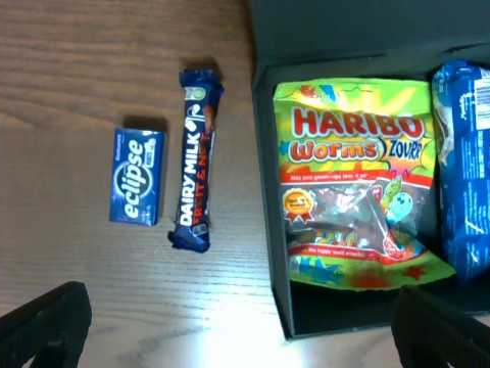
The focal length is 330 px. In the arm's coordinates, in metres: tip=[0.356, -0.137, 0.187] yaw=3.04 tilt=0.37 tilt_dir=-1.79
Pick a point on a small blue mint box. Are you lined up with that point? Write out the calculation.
Small blue mint box: at (137, 143)
Where the gripper would land: (226, 201)
Gap right in the picture ≈ -0.070 m
Gap up in the picture ≈ 0.049 m
Picture right, in the arm's axes = (cos(yaw), sin(yaw)) = (cos(3.04), sin(3.04)) = (-0.995, 0.101)
Picture up, in the arm's axes = (-sin(yaw), cos(yaw)) = (-0.101, -0.995)
Move = gap right × picture right + gap up × picture up = -0.070 × (-0.995, 0.101) + 0.049 × (-0.101, -0.995) = (0.065, -0.056) m
New position = tip + move = (0.356, -0.137) + (0.065, -0.056) = (0.421, -0.193) m
Length of the move = √(0.065² + (-0.056)²) = 0.086 m
Lined up (within 0.02 m)? 0.086 ≥ 0.02, so no
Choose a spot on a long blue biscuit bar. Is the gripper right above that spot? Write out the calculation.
Long blue biscuit bar: at (473, 157)
Where the gripper would land: (226, 201)
Gap right in the picture ≈ 0.186 m
Gap up in the picture ≈ 0.041 m
Picture right, in the arm's axes = (cos(yaw), sin(yaw)) = (cos(3.04), sin(3.04)) = (-0.995, 0.101)
Picture up, in the arm's axes = (-sin(yaw), cos(yaw)) = (-0.101, -0.995)
Move = gap right × picture right + gap up × picture up = 0.186 × (-0.995, 0.101) + 0.041 × (-0.101, -0.995) = (-0.189, -0.022) m
New position = tip + move = (0.356, -0.137) + (-0.189, -0.022) = (0.167, -0.159) m
Length of the move = √((-0.189)² + (-0.022)²) = 0.190 m
Lined up (within 0.02 m)? 0.190 ≥ 0.02, so no
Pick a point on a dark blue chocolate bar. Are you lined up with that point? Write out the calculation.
Dark blue chocolate bar: at (200, 82)
Where the gripper would land: (226, 201)
Gap right in the picture ≈ -0.021 m
Gap up in the picture ≈ 0.096 m
Picture right, in the arm's axes = (cos(yaw), sin(yaw)) = (cos(3.04), sin(3.04)) = (-0.995, 0.101)
Picture up, in the arm's axes = (-sin(yaw), cos(yaw)) = (-0.101, -0.995)
Move = gap right × picture right + gap up × picture up = -0.021 × (-0.995, 0.101) + 0.096 × (-0.101, -0.995) = (0.011, -0.098) m
New position = tip + move = (0.356, -0.137) + (0.011, -0.098) = (0.367, -0.235) m
Length of the move = √(0.011² + (-0.098)²) = 0.099 m
Lined up (within 0.02 m)? 0.099 ≥ 0.02, so no
